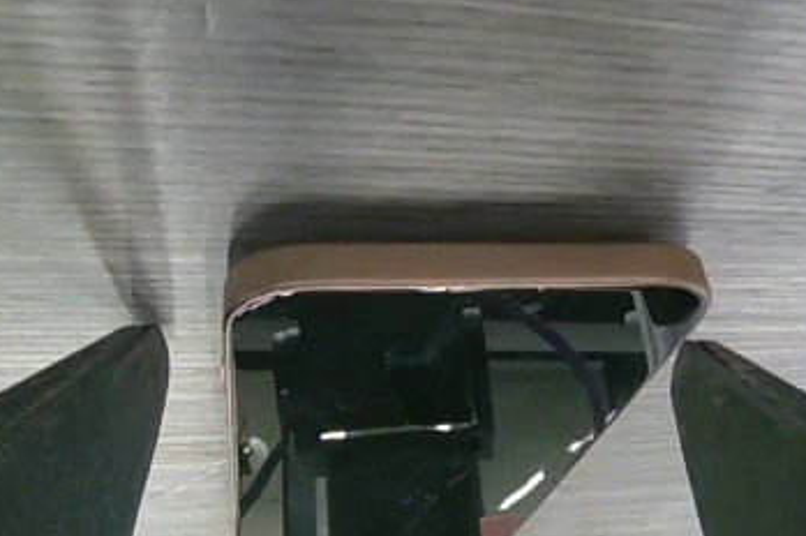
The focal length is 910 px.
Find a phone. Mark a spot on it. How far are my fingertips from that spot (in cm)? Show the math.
Where the fingertips would meet: pixel (413, 348), depth ≈ 14.9 cm
Phone: pixel (419, 389), depth ≈ 15.7 cm
Ahead = object depth − fingertip depth = 15.7 − 14.9 = 0.8 cm
Right of the fingertips ≈ 0.1 cm
Down from the fingertips ≈ 0.8 cm
Straight-line distance = √(ahead² + right² + down²) = √(0.8² + 0.1² + 0.8²) = 1.1 cm
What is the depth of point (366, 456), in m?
0.179
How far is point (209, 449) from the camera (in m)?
0.200
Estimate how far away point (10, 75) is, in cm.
10.2
